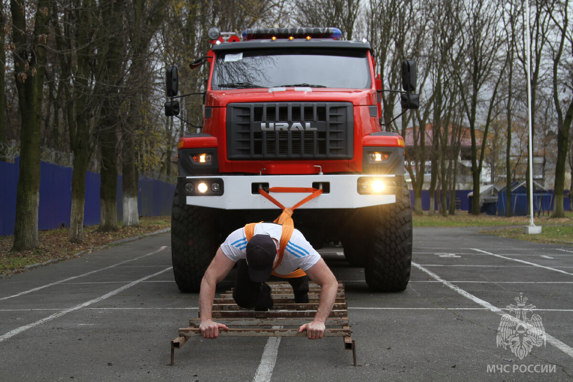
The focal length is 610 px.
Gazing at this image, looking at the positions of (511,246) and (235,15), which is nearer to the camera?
(511,246)

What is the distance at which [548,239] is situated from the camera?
18.1 meters

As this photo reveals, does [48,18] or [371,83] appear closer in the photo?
[371,83]

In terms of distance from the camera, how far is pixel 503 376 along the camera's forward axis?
4332mm

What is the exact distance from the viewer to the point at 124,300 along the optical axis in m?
7.74

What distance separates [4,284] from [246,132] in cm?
507

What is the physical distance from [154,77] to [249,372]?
1604cm

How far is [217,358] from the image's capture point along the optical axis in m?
4.82

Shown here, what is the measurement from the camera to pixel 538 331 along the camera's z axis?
571 cm

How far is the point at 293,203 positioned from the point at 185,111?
17.3m

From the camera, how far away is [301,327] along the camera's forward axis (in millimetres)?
4359

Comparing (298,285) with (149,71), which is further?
(149,71)

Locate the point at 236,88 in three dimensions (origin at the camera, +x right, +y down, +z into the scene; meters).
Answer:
(-0.67, -1.37, 8.07)

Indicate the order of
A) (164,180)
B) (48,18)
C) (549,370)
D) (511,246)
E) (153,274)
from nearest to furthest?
1. (549,370)
2. (153,274)
3. (48,18)
4. (511,246)
5. (164,180)

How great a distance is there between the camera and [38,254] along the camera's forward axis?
43.4 feet

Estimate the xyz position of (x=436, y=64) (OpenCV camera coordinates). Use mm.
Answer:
(8950, -7555, 36125)

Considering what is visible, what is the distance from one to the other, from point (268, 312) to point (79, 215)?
12.5 metres

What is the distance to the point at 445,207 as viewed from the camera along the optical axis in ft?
128

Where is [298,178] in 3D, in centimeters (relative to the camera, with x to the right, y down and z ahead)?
(14, -14, 691)

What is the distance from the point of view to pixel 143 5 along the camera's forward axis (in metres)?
20.8

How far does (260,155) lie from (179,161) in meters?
1.07

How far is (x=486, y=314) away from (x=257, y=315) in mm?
2843

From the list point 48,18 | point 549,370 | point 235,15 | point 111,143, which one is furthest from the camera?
point 235,15
